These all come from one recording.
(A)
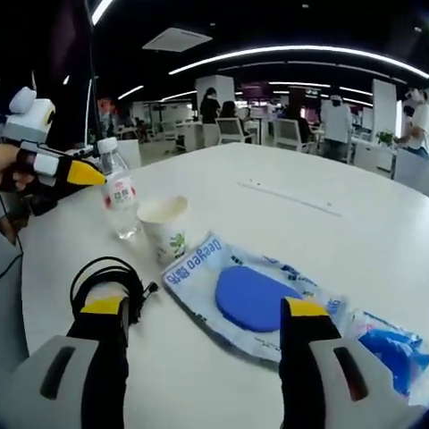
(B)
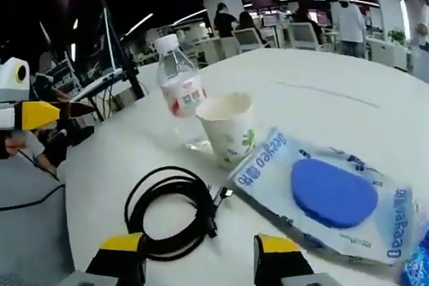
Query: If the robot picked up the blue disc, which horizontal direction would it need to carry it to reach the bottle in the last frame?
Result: left
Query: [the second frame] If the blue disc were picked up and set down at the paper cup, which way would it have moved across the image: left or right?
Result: left
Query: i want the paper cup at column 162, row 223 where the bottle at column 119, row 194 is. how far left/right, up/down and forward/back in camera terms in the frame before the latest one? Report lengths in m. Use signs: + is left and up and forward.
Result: [0.087, 0.044, 0.065]
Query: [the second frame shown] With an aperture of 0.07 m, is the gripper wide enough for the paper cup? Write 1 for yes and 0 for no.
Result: 1
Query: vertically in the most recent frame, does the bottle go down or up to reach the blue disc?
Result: down
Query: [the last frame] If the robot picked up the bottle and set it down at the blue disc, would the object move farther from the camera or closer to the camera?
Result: closer
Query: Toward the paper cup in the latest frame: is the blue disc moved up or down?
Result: up
